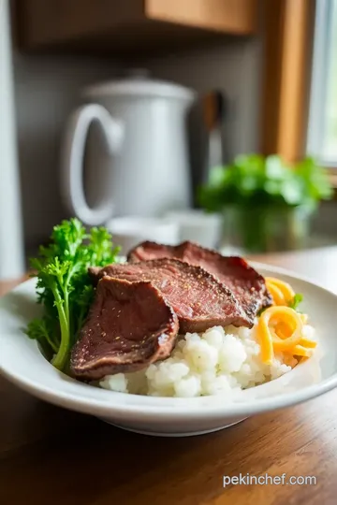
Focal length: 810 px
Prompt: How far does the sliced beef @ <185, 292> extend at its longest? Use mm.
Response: 116 mm

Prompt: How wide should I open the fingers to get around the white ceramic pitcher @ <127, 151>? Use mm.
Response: 179 mm

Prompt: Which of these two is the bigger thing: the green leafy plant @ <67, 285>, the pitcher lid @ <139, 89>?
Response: the pitcher lid

